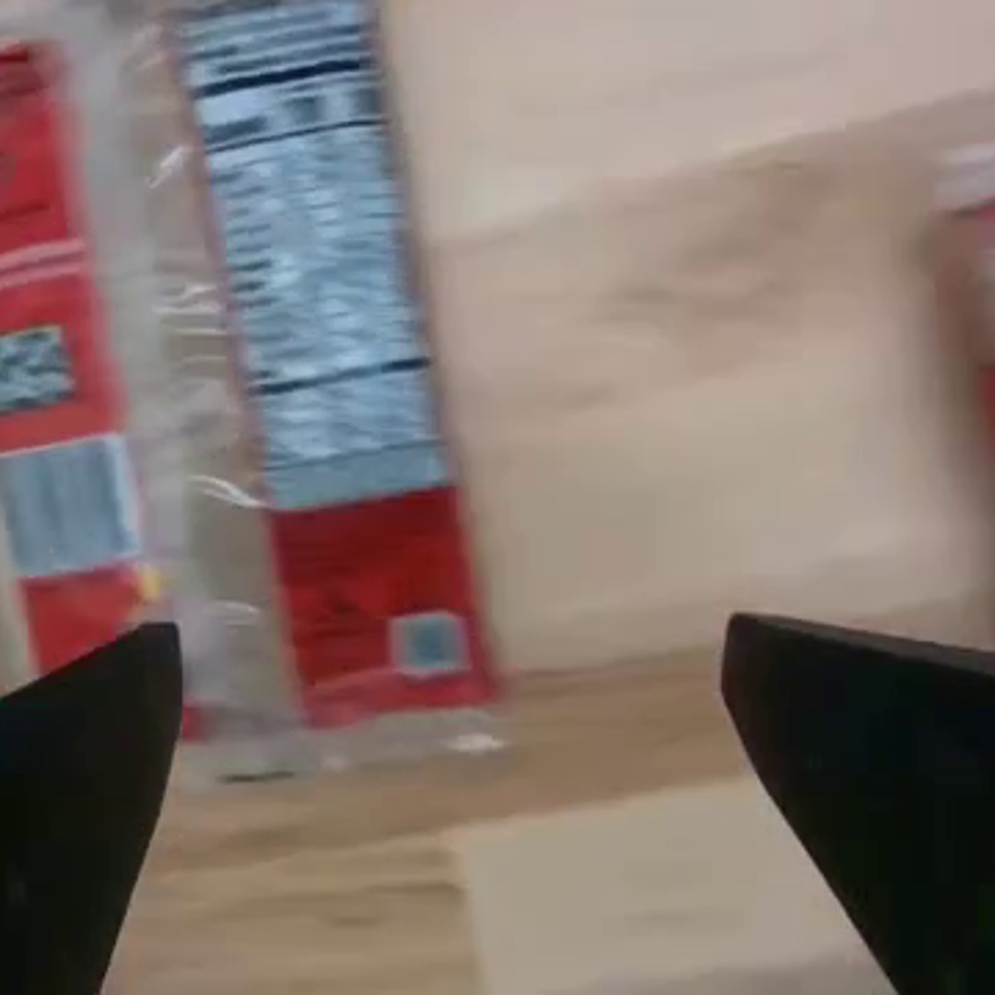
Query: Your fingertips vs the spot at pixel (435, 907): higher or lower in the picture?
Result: Higher
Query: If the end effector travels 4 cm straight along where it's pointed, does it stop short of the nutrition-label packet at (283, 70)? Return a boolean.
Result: True
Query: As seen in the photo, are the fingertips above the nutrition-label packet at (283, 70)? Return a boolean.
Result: False
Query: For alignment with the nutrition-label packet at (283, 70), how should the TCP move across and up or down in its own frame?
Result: 28 mm left, 77 mm up
